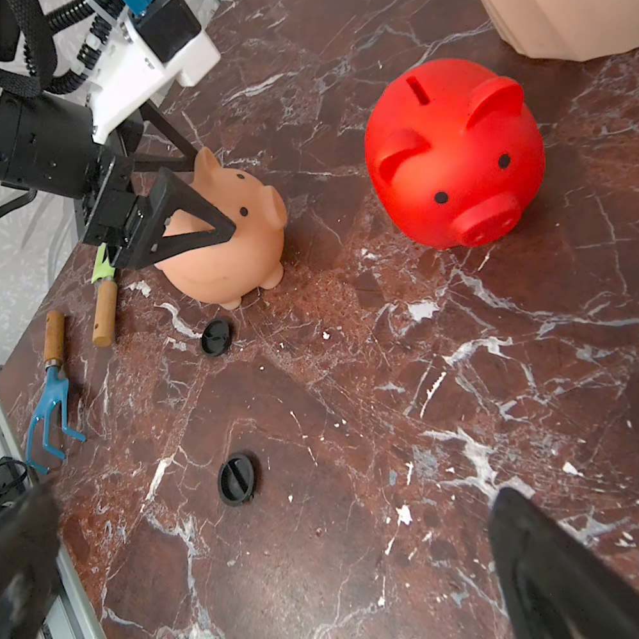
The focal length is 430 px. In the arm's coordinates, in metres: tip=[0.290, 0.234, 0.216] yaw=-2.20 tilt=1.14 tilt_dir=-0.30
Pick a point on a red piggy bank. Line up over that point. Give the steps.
Red piggy bank: pixel (451, 136)
Going straight down, the gripper lands at: (488, 537)
Gap right in the image ≈ 0.047 m (as if seen from straight overhead; perspective puts the point's pixel left of the landing spot)
Gap up in the image ≈ 0.175 m
Image right, in the arm's axes = (cos(yaw), sin(yaw)) = (cos(-2.20), sin(-2.20)) = (-0.589, -0.808)
Image up, in the arm's axes = (-sin(yaw), cos(yaw)) = (0.808, -0.589)
Move = gap right * image right + gap up * image up = 0.047 * (-0.589, -0.808) + 0.175 * (0.808, -0.589) = (0.114, -0.141) m
New position = tip + move = (0.290, 0.234) + (0.114, -0.141) = (0.404, 0.093) m
Distance to move = sqrt(0.114^2 + (-0.141)^2) = 0.181 m
Lined up before moving (within 0.02 m)? 0.181 >= 0.02, so no
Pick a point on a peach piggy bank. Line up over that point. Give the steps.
Peach piggy bank: pixel (221, 272)
Going straight down, the gripper lands at: (488, 537)
Gap right in the image ≈ -0.145 m
Gap up in the image ≈ 0.172 m
Image right, in the arm's axes = (cos(yaw), sin(yaw)) = (cos(-2.20), sin(-2.20)) = (-0.589, -0.808)
Image up, in the arm's axes = (-sin(yaw), cos(yaw)) = (0.808, -0.589)
Move = gap right * image right + gap up * image up = -0.145 * (-0.589, -0.808) + 0.172 * (0.808, -0.589) = (0.224, 0.016) m
New position = tip + move = (0.290, 0.234) + (0.224, 0.016) = (0.514, 0.250) m
Distance to move = sqrt(0.224^2 + 0.016^2) = 0.225 m
Lined up before moving (within 0.02 m)? 0.225 >= 0.02, so no
